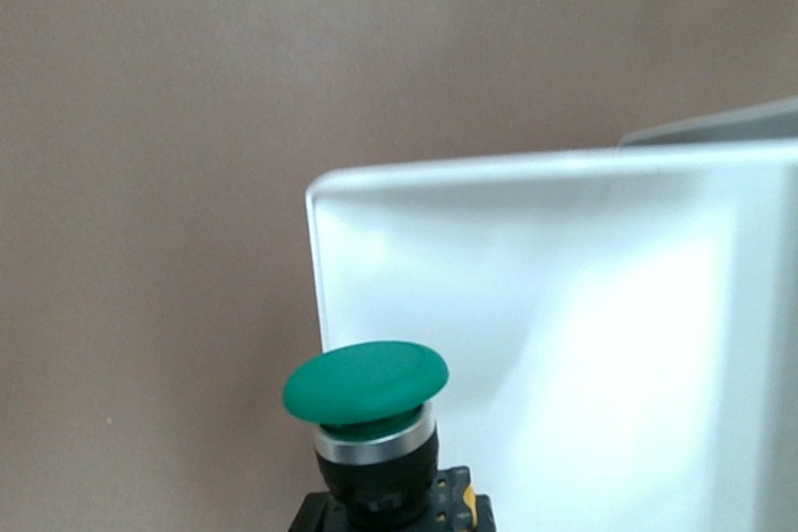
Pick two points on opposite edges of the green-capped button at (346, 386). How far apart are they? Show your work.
True size ≈ 3.9 cm
Edge pixels: (283, 399), (447, 366)
Apparent size = sqrt((447 - 283)^2 + (399 - 366)^2) = 167 px
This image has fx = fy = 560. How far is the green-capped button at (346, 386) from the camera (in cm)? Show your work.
Depth = focal length * true size / apparent size = 560 * 3.9 / 167 = 13.1 cm
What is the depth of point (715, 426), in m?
0.25
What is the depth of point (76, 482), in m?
0.29
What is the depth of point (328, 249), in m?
0.22
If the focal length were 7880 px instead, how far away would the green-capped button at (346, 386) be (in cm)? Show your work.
Depth = focal length * true size / apparent size = 7880 * 3.9 / 167 = 184.0 cm
